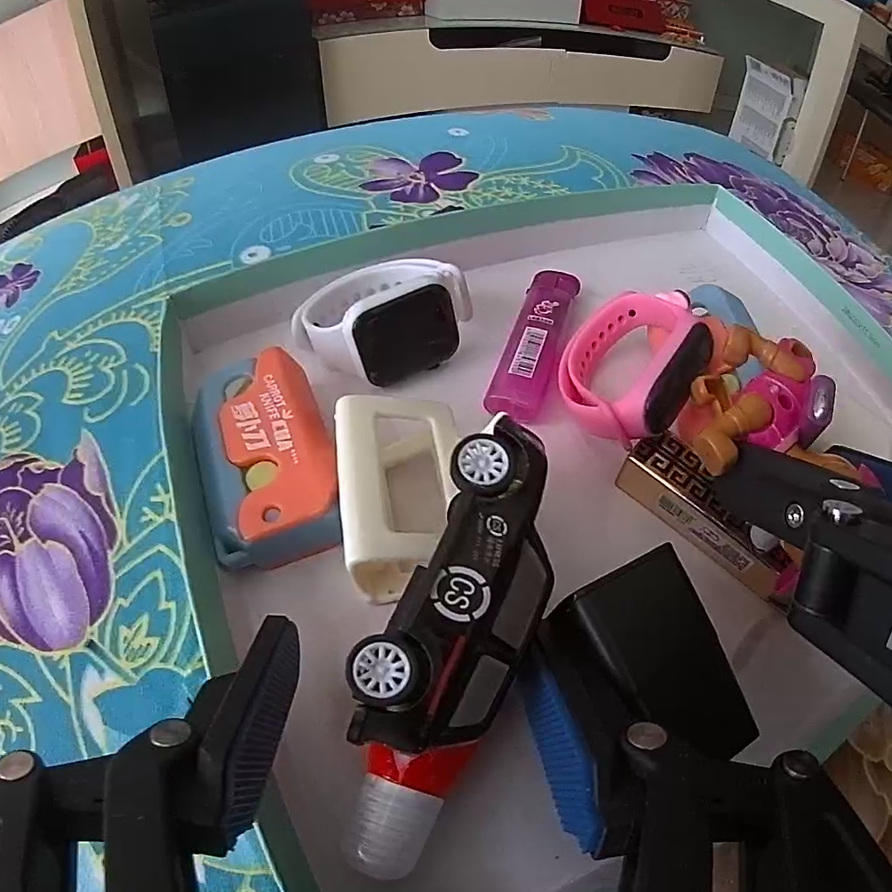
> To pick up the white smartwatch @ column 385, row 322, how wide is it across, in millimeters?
The white smartwatch @ column 385, row 322: about 59 millimeters.
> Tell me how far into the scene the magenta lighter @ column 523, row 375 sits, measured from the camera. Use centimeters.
18.0 centimeters from the camera.
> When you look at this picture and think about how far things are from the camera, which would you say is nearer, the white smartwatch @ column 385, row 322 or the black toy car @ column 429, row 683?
The closer one is the black toy car.
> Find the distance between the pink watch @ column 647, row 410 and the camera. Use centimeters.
About 14.6 centimeters.
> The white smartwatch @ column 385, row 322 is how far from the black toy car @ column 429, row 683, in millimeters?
I get 121 millimeters.
